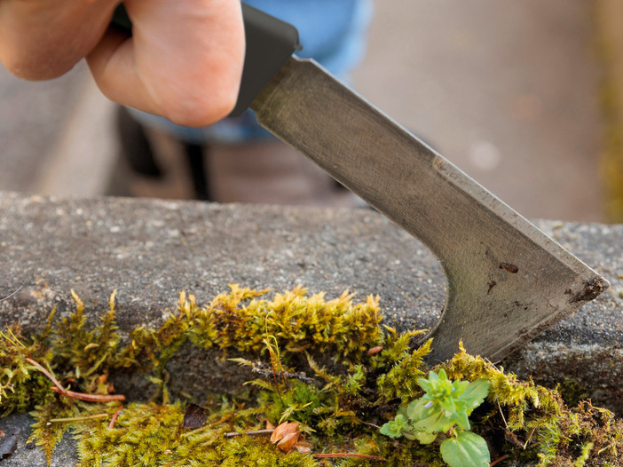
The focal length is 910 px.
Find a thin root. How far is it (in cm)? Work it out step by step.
Position in the image: (71, 392)
Edge pixels: (26, 361), (122, 400)
Apparent size = √((122 − 26)² + (400 − 361)²) = 104 px
True size ≈ 3.4 cm
Distance from the camera = focal length × true size ÷ apparent size = 910 × 3.4 ÷ 104 = 29.8 cm
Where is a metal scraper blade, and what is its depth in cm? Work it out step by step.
Position in the image: (434, 213)
Edge pixels: (278, 74), (556, 321)
Apparent size = √((556 − 278)² + (321 − 74)²) = 372 px
True size ≈ 11.4 cm
Distance from the camera = focal length × true size ÷ apparent size = 910 × 11.4 ÷ 372 = 27.9 cm
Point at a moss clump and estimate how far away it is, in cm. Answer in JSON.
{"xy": [561, 435], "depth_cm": 27.7}
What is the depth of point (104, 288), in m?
0.31
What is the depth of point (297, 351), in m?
0.29
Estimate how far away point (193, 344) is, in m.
0.30
